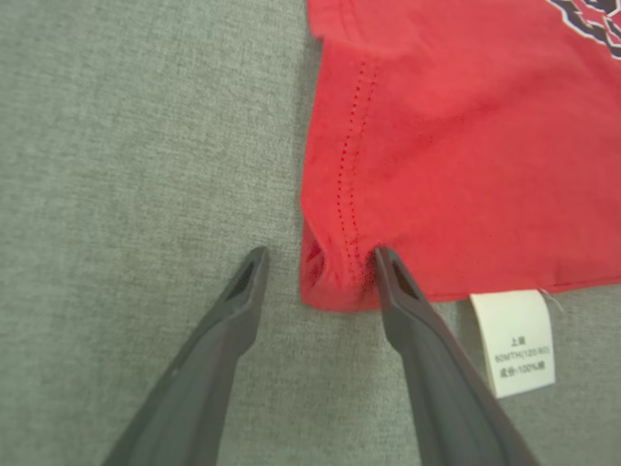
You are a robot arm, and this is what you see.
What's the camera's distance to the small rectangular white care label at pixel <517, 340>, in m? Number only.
0.099
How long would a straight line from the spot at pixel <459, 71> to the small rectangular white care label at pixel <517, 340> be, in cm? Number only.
10.0
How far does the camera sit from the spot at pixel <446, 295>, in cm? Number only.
10.5
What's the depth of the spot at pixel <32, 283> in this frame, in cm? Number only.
7.5
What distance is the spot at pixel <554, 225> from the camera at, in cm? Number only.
12.2
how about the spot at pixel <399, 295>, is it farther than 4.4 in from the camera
no
